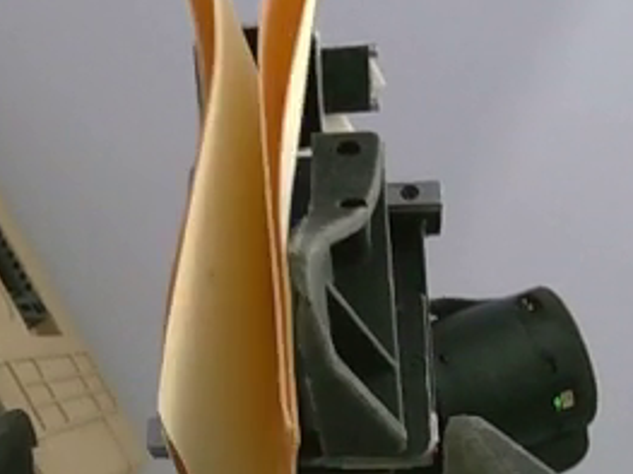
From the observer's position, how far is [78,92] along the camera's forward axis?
2.884 feet

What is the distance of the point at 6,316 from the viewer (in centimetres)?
66.2

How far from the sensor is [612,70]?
84.0 centimetres

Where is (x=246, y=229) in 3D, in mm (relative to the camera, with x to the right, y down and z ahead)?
(-11, -1, 142)

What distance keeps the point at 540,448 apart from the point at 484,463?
243 mm

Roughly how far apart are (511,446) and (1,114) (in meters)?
0.84

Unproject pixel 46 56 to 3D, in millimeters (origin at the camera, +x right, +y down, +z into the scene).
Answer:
(-252, -167, 886)

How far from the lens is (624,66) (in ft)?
2.75

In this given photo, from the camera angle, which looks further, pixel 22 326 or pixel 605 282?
pixel 605 282

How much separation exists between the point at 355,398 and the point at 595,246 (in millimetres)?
654

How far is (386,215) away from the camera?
0.919 feet

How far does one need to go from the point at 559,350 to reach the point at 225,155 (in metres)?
0.23

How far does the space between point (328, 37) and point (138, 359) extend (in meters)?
0.34

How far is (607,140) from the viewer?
0.83m

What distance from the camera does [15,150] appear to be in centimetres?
87.8

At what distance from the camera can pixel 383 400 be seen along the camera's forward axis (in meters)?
0.25

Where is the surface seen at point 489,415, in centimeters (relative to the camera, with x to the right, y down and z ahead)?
(6.2, 6.4, 33.5)

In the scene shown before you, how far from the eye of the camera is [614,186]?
32.66 inches

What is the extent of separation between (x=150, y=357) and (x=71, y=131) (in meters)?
0.22
